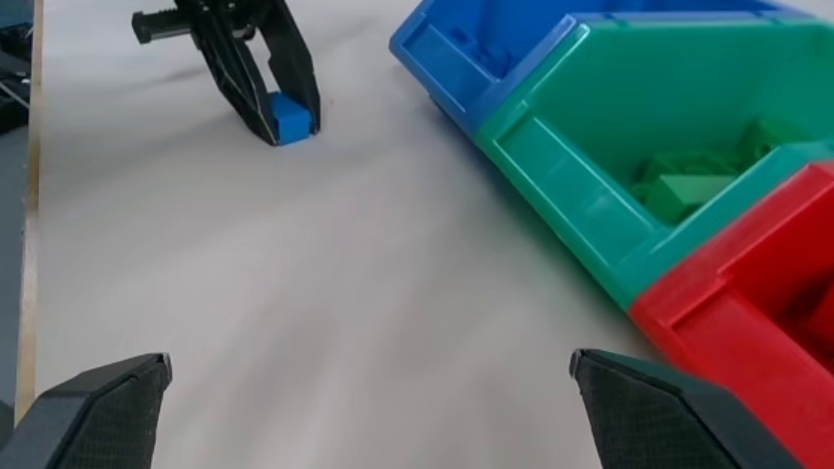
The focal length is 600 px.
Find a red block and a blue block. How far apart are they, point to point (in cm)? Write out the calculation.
Red block: at (738, 316), depth ≈ 17.9 cm
Blue block: at (292, 119), depth ≈ 30.9 cm
Offset across the image ≈ 18.1 cm
Depth offset = 30.9 - 17.9 = 13.0 cm
Total distance = √(offset across the image² + depth offset²) = √(18.1² + 13.0²) = 22.3 cm
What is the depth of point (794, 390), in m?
0.164
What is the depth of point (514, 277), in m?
0.250
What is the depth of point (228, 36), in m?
0.300
